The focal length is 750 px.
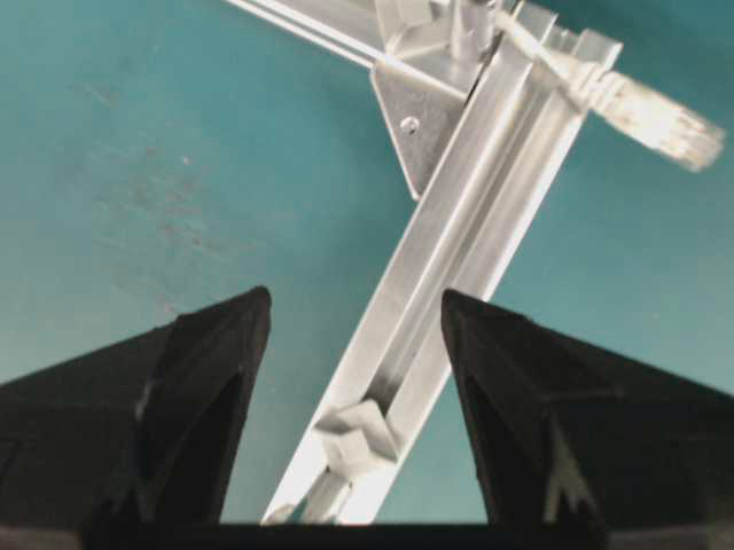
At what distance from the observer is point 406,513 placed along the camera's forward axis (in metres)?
0.242

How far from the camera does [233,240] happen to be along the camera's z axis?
247mm

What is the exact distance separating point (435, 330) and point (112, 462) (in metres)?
0.142

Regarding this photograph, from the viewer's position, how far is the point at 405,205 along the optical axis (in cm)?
23.7

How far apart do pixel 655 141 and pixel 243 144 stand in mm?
126

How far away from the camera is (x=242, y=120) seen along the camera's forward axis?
9.60 inches

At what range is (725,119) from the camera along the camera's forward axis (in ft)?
0.715

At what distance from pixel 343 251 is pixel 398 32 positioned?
7.2cm

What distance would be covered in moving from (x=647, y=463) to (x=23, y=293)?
9.46 inches

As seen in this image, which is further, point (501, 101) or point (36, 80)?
point (36, 80)

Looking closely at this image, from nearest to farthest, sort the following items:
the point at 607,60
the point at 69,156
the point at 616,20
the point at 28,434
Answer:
the point at 28,434 → the point at 607,60 → the point at 616,20 → the point at 69,156

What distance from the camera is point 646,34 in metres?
0.220

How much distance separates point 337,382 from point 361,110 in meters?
0.087

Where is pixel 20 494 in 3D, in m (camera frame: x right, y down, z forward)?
(-0.031, 0.019, 0.068)

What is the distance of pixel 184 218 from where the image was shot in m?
0.250

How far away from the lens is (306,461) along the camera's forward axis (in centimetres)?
21.8

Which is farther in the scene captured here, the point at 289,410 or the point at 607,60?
the point at 289,410

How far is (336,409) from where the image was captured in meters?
0.212

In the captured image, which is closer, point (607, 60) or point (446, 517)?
point (607, 60)

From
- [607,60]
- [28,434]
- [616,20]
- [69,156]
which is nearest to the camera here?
[28,434]

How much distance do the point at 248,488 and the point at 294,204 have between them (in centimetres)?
9.7

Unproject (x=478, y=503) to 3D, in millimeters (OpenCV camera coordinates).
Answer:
(37, 69, 237)

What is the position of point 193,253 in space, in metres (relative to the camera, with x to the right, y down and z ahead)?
(-0.057, -0.011, 0.250)
